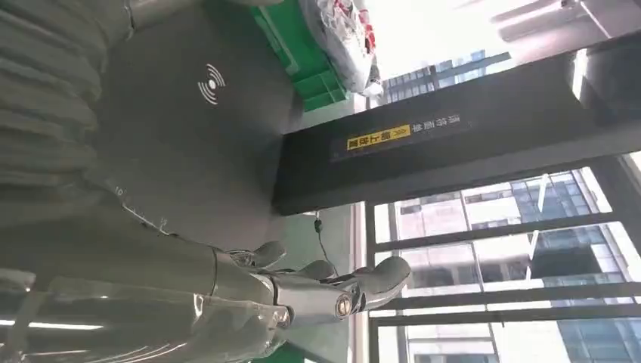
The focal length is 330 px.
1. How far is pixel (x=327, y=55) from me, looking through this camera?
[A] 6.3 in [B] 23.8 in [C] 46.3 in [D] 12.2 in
B
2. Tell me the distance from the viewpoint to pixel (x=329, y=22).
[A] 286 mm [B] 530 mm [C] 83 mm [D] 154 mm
B
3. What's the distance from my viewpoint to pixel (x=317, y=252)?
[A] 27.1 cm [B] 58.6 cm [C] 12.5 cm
B
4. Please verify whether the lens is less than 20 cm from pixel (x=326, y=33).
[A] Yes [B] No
B
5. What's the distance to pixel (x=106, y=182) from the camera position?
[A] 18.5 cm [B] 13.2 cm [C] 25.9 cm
C
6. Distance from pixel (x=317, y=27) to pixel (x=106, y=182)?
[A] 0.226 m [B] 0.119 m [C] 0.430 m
C
